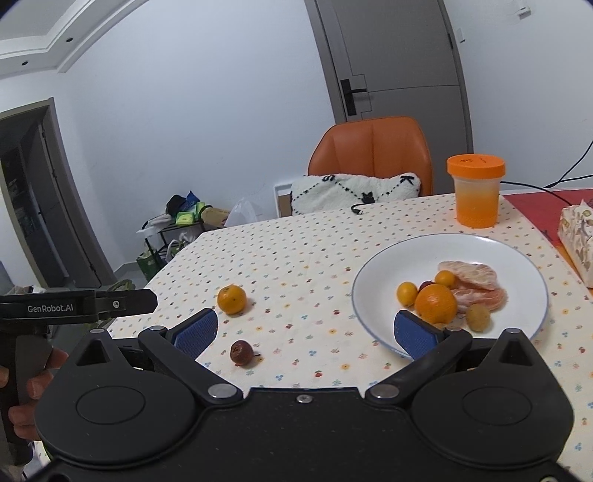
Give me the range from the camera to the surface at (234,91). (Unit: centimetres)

about 158.4 centimetres

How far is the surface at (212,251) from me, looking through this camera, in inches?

about 21.7 inches

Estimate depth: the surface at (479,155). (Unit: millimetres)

about 388 millimetres

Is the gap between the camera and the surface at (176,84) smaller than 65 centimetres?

nope

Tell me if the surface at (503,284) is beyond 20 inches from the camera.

nope

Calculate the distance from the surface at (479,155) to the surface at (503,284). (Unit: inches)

about 10.1 inches

